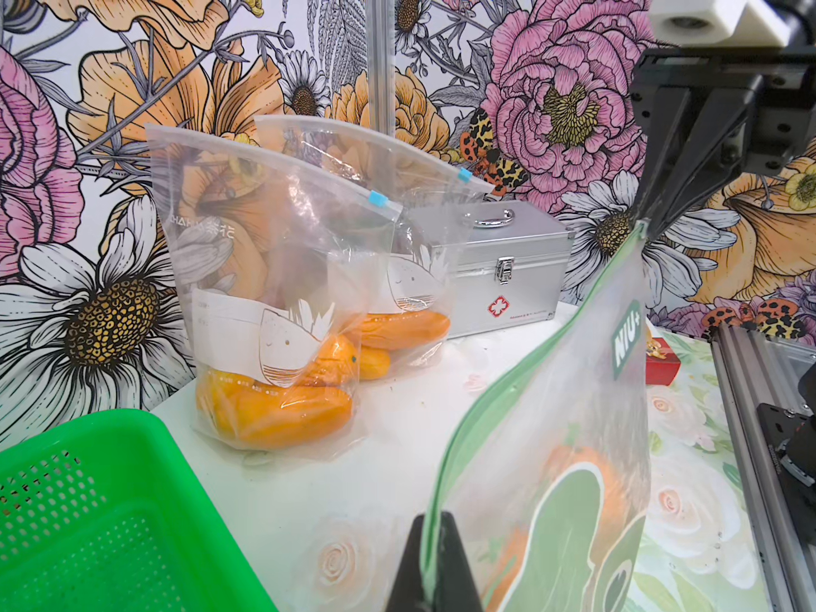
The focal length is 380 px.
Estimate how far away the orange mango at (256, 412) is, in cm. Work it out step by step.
True span: about 17.0 cm
Edges: (197, 404), (345, 425)
Span in pixels = sqrt((345 - 197)^2 + (425 - 404)^2) = 149 px
Distance = focal length * true span / span in pixels = 380 * 17.0 / 149 = 43.4 cm
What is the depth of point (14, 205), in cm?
33.0
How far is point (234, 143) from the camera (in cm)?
34.1
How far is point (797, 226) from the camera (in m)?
0.609
